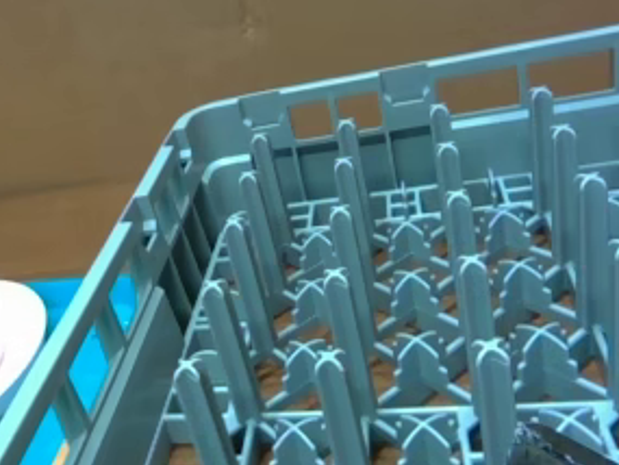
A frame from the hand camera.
Give me the range from the camera to the point at (287,18). Answer in millimeters.
Answer:
581
Tell me how far into the scene the point at (424,144) sits, measured from the camera. Answer in millimeters.
Answer:
489
Is the point at (557,16) farther from the camera than the point at (183,157), or is it the other way around?
Answer:
point at (557,16)
What's the depth to the point at (461,455)? Answer in millimeters.
Answer:
311
Less than 600 millimeters from the camera: is that where the point at (487,313) is?
Answer:
Yes
